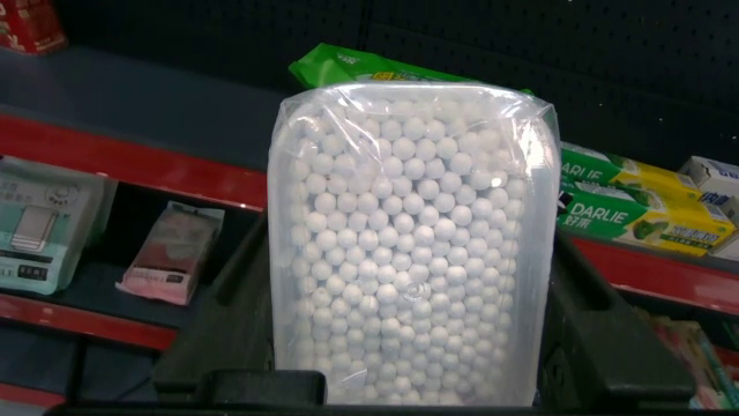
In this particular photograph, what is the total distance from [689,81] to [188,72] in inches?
27.56

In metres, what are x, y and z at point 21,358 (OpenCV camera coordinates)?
(-0.810, 0.349, 0.878)

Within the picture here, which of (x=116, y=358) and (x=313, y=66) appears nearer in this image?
(x=313, y=66)

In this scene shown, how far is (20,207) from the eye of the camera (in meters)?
0.67

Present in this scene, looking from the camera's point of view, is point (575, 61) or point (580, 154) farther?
point (575, 61)

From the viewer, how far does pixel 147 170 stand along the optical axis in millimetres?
353

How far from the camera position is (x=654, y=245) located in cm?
38.2

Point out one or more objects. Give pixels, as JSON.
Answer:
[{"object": "swab pack", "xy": [404, 220]}]

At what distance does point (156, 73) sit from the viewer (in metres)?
0.43

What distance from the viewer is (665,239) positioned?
37.7 centimetres

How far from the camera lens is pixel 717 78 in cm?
55.3

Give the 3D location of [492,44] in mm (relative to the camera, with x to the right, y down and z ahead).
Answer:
(183, -243, 556)

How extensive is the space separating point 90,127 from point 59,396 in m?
0.85

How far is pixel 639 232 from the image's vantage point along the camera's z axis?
1.231 feet

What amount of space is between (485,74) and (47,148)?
552 mm

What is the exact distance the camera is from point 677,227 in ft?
1.21

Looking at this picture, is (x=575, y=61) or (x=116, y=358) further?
(x=116, y=358)

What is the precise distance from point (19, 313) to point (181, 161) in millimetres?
565
